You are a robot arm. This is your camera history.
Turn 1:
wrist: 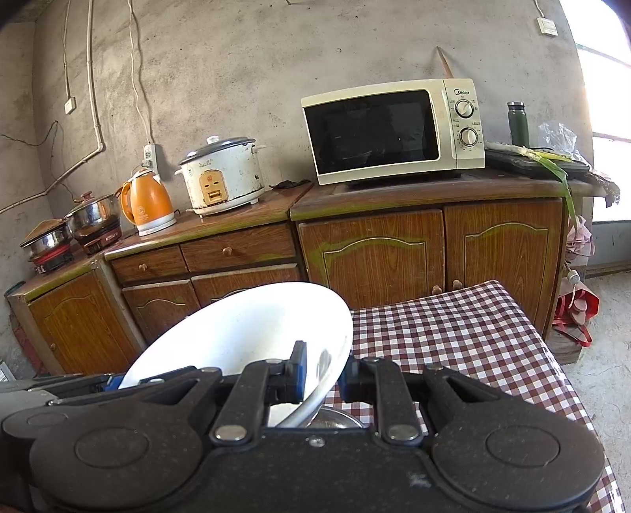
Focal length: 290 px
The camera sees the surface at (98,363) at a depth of 0.957m.
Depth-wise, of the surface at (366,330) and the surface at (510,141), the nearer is the surface at (366,330).
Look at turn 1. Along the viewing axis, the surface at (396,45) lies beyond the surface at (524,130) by 0.163m.
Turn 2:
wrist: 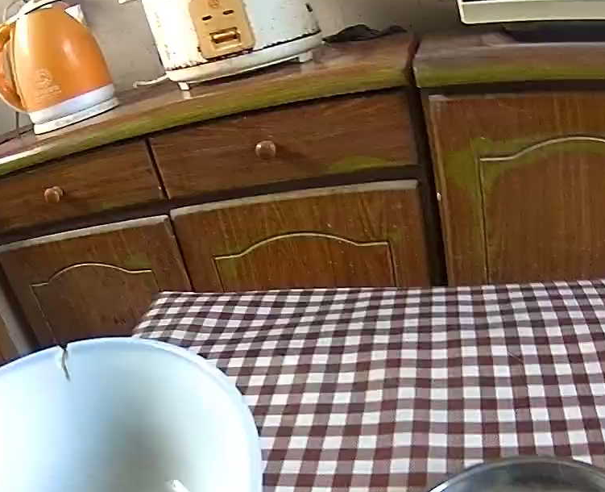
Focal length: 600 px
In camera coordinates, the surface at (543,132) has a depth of 0.682m.
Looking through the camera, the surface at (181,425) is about 0.147m away.
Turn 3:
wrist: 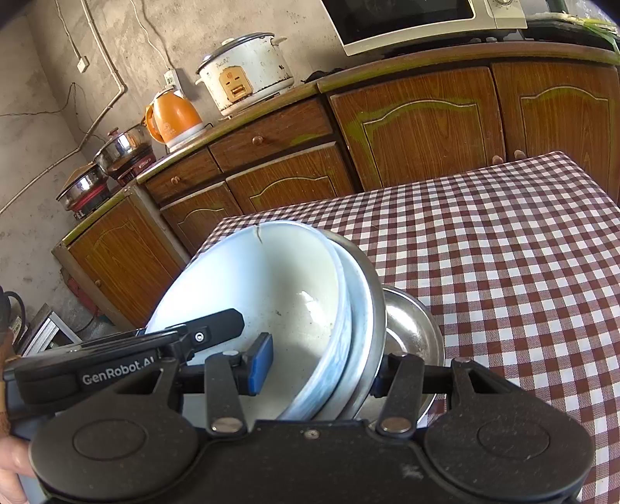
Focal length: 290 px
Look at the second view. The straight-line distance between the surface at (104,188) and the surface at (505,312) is 0.593m.
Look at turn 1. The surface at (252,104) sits 1.051m from the camera.
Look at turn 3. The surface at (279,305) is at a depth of 0.160m.
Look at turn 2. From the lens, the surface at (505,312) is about 0.620m away.
